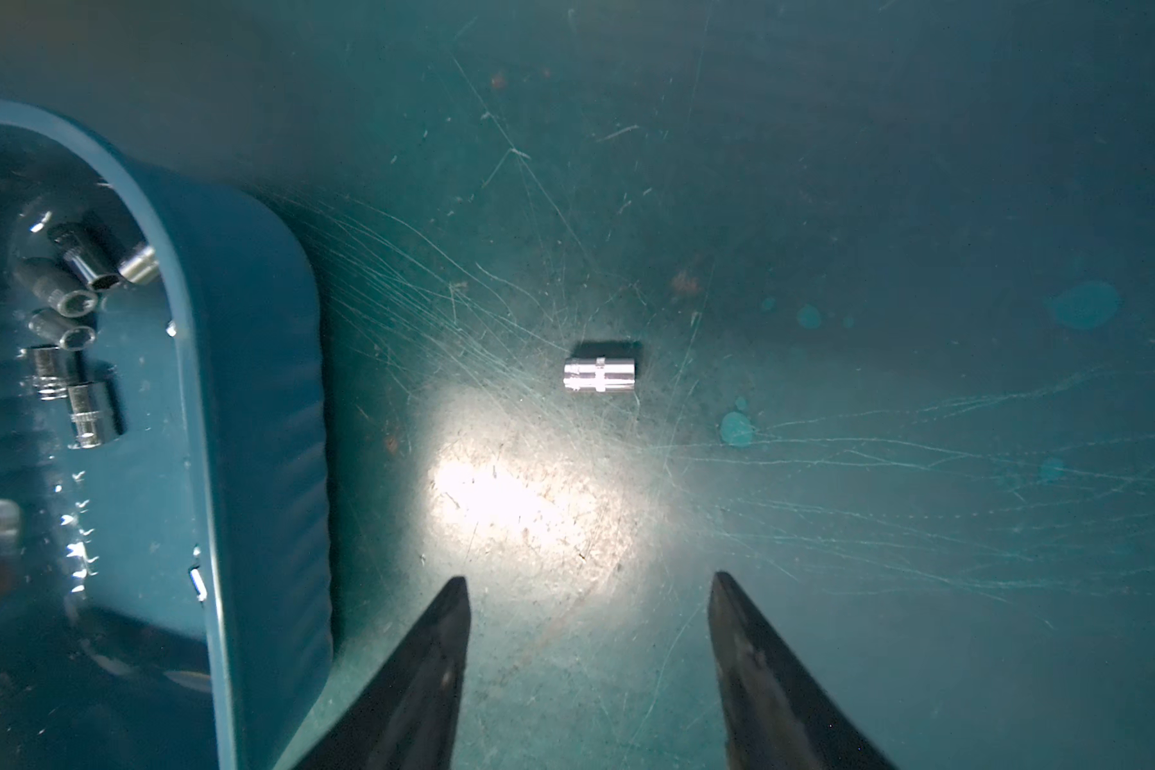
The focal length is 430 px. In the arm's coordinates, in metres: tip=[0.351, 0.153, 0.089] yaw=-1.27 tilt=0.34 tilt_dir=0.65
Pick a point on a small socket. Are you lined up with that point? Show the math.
Small socket: pixel (77, 338)
Where the gripper would land: (604, 477)
Offset right in the image ≈ -0.229 m
Offset up in the image ≈ 0.048 m
Image right, in the arm's axes = (cos(yaw), sin(yaw)) = (cos(-1.27), sin(-1.27)) = (0.296, -0.955)
Image up, in the arm's axes = (-sin(yaw), cos(yaw)) = (0.955, 0.296)
Move = offset right · image right + offset up · image up = -0.229 · (0.296, -0.955) + 0.048 · (0.955, 0.296) = (-0.022, 0.233) m
Goal = tip + move = (0.351, 0.153) + (-0.022, 0.233) = (0.329, 0.386) m
Distance to move = √((-0.022)² + 0.233²) = 0.234 m
Lined up (within 0.02 m)? 0.234 ≥ 0.02, so no
